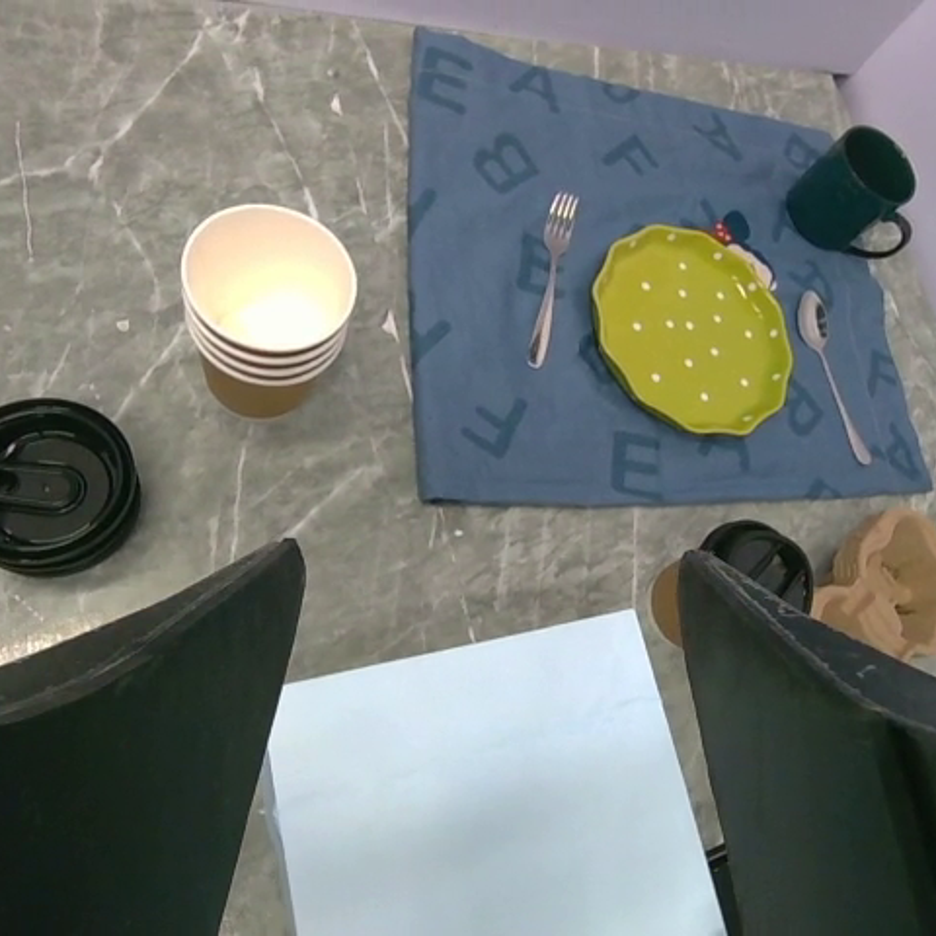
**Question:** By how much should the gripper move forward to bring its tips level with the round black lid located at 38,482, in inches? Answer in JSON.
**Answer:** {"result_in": 6.6}

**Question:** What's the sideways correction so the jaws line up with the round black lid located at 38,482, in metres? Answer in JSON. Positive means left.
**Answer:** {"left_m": 0.252}

